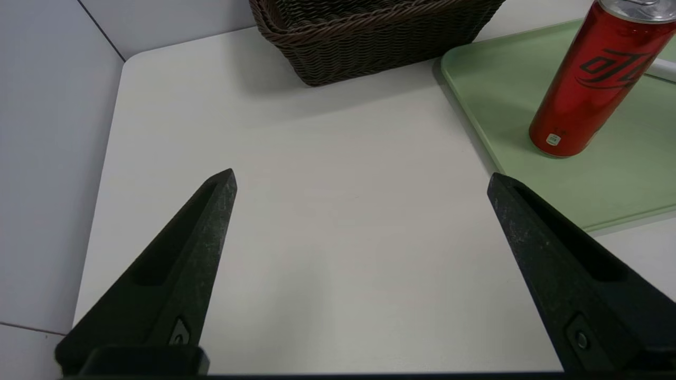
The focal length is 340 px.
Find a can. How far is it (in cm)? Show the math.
Pixel: (591, 85)
Opposite edges: (570, 45), (629, 92)
Size in the image = sqrt((629 - 570)^2 + (92 - 45)^2) = 75 px
Actual size ≈ 5.9 cm
Distance from the camera = focal length * actual size / size in the image = 340 * 5.9 / 75 = 26.7 cm
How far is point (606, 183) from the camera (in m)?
0.322
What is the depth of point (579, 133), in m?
0.308
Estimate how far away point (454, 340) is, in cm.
26.9
